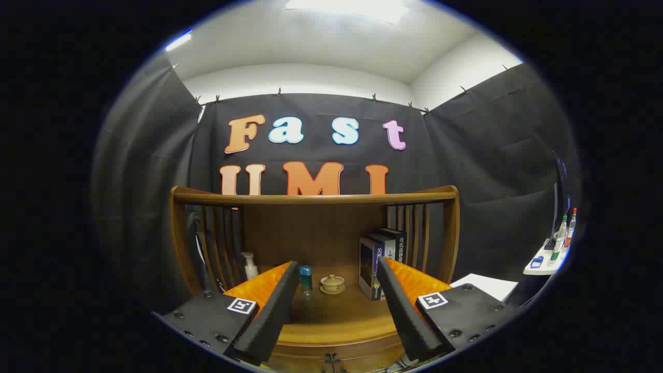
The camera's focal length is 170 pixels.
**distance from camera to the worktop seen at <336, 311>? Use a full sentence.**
The estimated depth of the worktop seen at <336, 311> from the camera is 39.9 cm.

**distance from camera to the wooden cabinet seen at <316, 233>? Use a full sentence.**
The estimated depth of the wooden cabinet seen at <316, 233> from the camera is 59.8 cm.

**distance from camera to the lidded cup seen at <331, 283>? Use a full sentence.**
The estimated depth of the lidded cup seen at <331, 283> from the camera is 50.6 cm.

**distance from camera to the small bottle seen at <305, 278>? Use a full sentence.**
The estimated depth of the small bottle seen at <305, 278> from the camera is 49.7 cm.

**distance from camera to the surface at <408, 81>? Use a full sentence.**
The estimated depth of the surface at <408, 81> from the camera is 189.0 cm.

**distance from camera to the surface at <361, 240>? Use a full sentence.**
The estimated depth of the surface at <361, 240> from the camera is 59.1 cm.

